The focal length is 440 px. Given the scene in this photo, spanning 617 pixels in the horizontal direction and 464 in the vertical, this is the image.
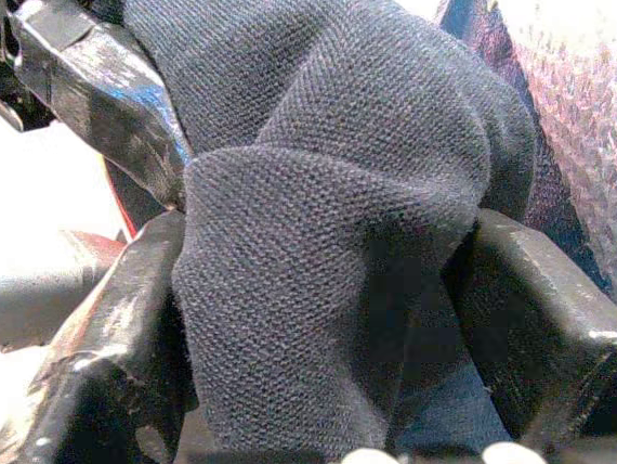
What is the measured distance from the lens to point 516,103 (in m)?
0.100

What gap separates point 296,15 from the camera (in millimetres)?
74

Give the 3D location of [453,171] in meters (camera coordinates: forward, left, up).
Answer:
(0.072, -0.024, 0.010)

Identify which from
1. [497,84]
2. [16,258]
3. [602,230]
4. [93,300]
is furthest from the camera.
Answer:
[16,258]

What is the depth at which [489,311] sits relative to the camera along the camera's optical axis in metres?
0.077

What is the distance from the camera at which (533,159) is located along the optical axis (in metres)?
0.104

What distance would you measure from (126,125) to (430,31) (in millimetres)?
62

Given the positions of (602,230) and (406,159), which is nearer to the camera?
(406,159)

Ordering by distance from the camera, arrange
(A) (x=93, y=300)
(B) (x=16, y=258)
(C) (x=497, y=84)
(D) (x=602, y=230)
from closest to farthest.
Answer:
(A) (x=93, y=300) → (C) (x=497, y=84) → (D) (x=602, y=230) → (B) (x=16, y=258)

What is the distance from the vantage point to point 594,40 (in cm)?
12.7

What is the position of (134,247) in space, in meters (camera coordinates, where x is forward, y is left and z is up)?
(0.071, 0.028, -0.003)

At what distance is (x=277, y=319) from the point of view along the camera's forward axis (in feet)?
0.187

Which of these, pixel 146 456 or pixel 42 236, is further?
pixel 42 236

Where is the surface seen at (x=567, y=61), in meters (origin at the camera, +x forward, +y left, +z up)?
(0.144, -0.084, 0.055)

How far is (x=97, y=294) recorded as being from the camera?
61 millimetres

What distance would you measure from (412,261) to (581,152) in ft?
0.353

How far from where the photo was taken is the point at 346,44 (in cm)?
7.0

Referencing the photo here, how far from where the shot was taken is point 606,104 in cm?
12.6

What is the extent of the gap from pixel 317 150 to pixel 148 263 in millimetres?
31

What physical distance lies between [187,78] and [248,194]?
0.112 feet

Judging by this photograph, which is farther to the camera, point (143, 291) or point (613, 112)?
point (613, 112)

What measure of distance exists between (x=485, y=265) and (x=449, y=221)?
14 mm
